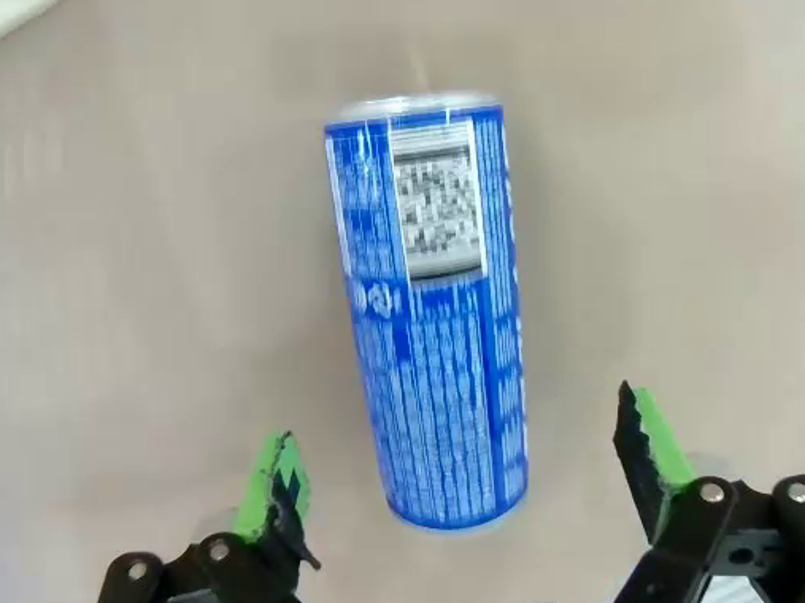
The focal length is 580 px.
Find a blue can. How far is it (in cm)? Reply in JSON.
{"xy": [418, 164], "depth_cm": 14.0}
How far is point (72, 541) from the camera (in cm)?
22.1
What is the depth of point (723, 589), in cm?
46.1
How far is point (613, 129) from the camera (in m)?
0.195
